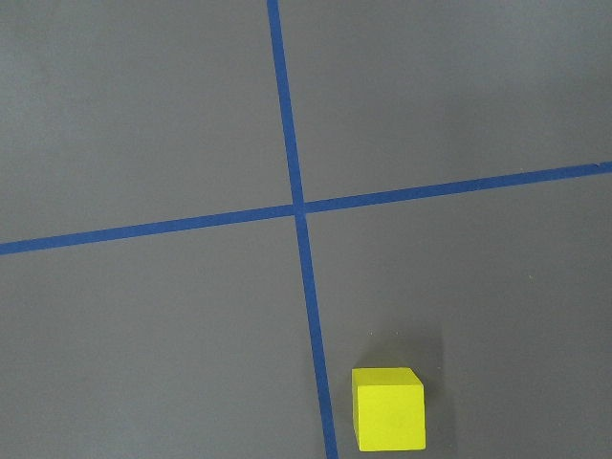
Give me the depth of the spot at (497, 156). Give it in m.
0.393 metres.
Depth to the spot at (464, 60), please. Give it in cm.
39.6 centimetres.
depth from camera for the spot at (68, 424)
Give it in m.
0.389 metres.
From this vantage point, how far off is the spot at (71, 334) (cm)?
39.2 centimetres.
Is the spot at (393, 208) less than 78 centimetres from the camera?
Yep.
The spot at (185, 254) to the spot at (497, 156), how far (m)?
0.290 metres.
